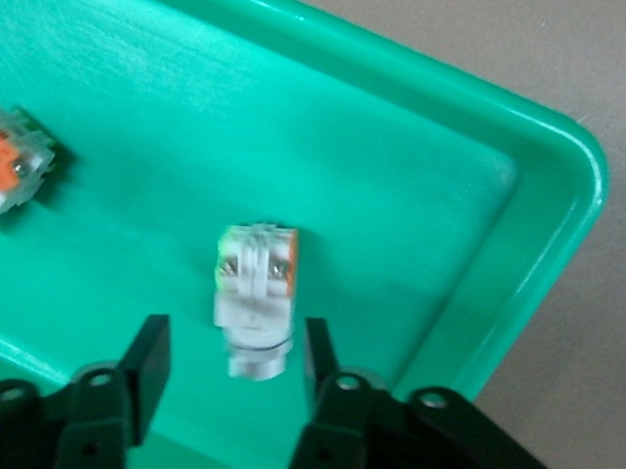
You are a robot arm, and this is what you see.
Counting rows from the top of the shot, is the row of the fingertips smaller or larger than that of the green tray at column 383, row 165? Larger.
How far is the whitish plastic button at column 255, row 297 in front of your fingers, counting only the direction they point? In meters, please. About 0.030 m.
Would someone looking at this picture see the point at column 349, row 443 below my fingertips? Yes.
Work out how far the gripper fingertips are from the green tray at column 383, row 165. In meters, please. About 0.101 m.
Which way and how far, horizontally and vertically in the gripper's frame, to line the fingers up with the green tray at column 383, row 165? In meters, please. Right: 0.062 m, up: 0.066 m.
